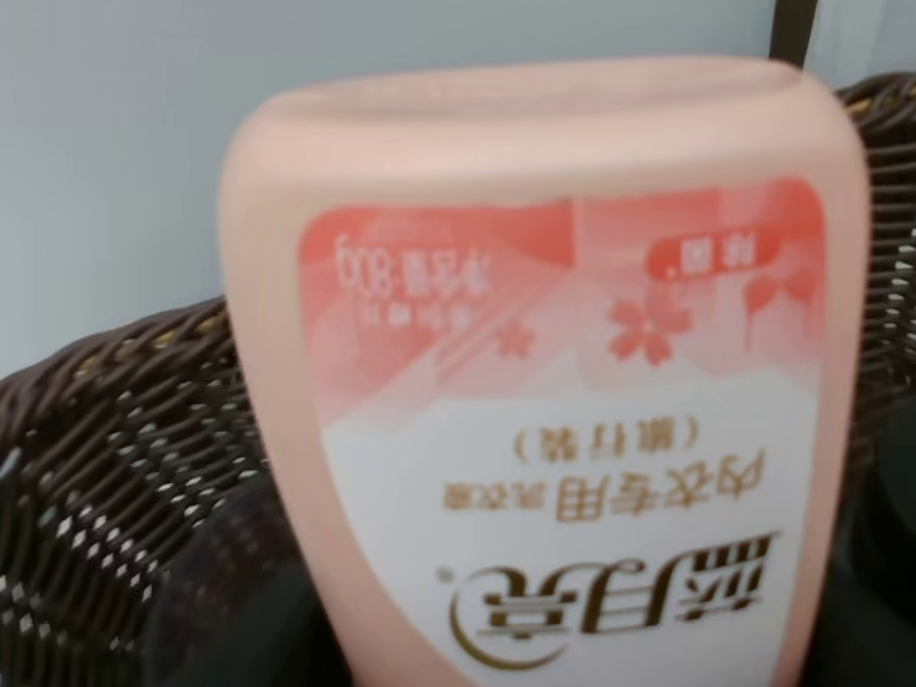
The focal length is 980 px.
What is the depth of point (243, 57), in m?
0.288
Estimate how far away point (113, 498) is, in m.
0.269
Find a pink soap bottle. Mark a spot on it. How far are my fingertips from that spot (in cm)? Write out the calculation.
Where the fingertips would meet: at (552, 585), depth ≈ 12.4 cm
Pink soap bottle: at (550, 390), depth ≈ 7.4 cm
Ahead = object depth - fingertip depth = 7.4 - 12.4 = -5.0 cm
Right of the fingertips ≈ -0.2 cm
Down from the fingertips ≈ -2.7 cm
Straight-line distance = √(ahead² + right² + down²) = √((-5.0)² + (-0.2)² + (-2.7)²) = 5.7 cm
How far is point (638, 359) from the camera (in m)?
0.074
